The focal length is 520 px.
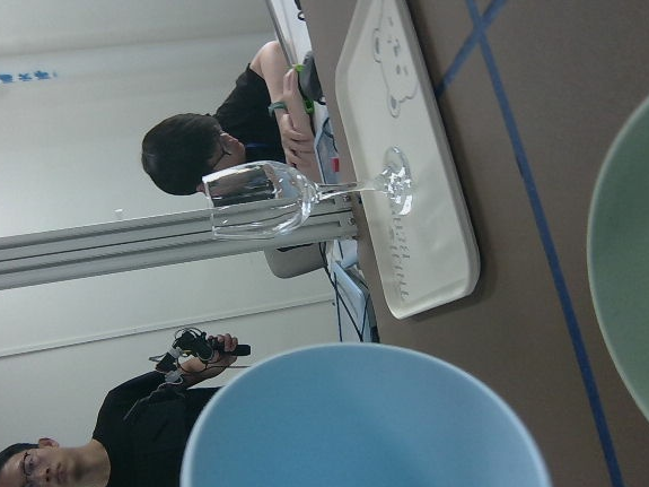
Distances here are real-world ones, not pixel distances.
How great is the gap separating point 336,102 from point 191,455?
2.054ft

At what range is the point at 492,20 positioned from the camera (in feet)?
1.138

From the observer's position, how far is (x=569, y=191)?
11.96 inches

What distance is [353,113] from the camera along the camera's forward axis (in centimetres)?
65.4

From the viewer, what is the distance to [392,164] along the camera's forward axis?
0.548 metres

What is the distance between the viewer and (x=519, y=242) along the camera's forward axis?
358mm

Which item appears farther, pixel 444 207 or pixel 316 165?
pixel 316 165

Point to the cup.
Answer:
[367,445]

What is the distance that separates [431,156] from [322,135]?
677mm

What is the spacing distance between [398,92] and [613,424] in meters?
0.340

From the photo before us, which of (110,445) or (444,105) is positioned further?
(110,445)

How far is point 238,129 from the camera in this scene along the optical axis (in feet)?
4.773

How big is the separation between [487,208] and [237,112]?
1.176 meters

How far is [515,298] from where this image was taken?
0.374 metres

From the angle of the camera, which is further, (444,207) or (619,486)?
(444,207)

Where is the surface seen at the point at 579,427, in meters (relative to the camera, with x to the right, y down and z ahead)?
(0.158, 0.114, 0.326)

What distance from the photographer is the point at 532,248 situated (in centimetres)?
34.6

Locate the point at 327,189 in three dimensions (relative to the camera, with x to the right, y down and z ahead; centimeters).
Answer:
(0.3, -5.4, 52.7)
